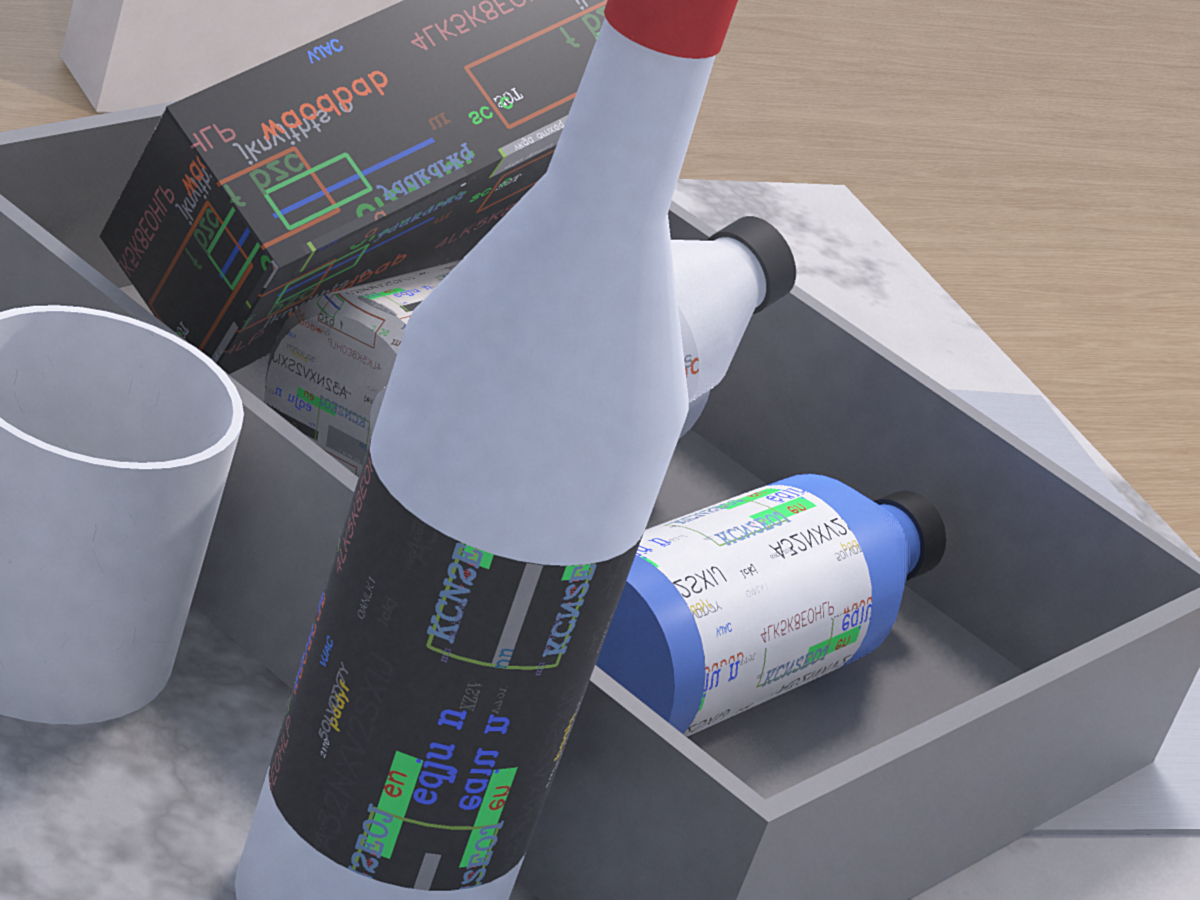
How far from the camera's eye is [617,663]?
977 millimetres

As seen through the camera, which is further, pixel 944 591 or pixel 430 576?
pixel 944 591

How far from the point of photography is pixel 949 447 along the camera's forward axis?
111.9cm

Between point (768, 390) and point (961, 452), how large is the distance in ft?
0.279

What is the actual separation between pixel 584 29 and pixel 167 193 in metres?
0.157

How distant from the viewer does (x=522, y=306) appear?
2.585ft

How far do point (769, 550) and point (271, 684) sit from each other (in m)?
0.162

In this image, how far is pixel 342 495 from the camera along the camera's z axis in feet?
3.129

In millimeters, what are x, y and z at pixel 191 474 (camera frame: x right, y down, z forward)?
(-117, 7, 911)

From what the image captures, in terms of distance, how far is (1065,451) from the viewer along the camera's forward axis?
4.188 feet

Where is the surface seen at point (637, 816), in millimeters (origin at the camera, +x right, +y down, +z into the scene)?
(11, 104, 903)

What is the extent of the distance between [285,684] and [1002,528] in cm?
27.0

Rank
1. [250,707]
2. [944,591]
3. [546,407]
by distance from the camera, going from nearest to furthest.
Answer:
[546,407]
[250,707]
[944,591]

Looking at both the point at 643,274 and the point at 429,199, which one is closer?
the point at 643,274

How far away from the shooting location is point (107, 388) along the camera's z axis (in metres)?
0.976

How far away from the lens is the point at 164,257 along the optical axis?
1043mm

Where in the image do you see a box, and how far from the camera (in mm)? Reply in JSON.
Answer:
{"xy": [346, 163], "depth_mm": 1018}

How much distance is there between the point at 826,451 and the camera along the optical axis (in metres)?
1.155
